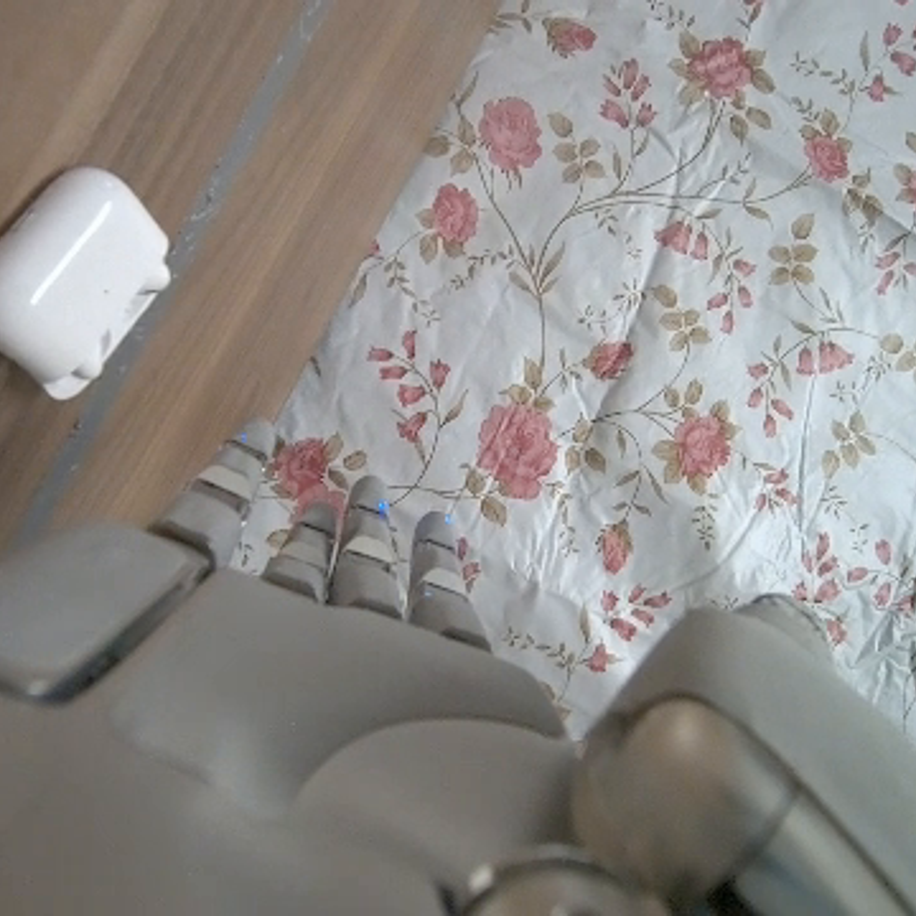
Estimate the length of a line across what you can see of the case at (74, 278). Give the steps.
Real size ≈ 5.8 cm
Opposite edges: (5, 355), (141, 206)
Size in pixels = √((141 - 5)² + (355 - 206)²) = 202 px
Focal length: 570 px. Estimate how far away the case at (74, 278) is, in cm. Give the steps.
Depth = focal length × real size / size in pixels = 570 × 5.8 / 202 = 16.4 cm
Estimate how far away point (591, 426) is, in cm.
54.9
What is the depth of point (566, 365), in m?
0.547
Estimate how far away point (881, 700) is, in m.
0.555
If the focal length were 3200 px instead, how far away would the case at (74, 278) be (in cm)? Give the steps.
Depth = focal length × real size / size in pixels = 3200 × 5.8 / 202 = 91.9 cm
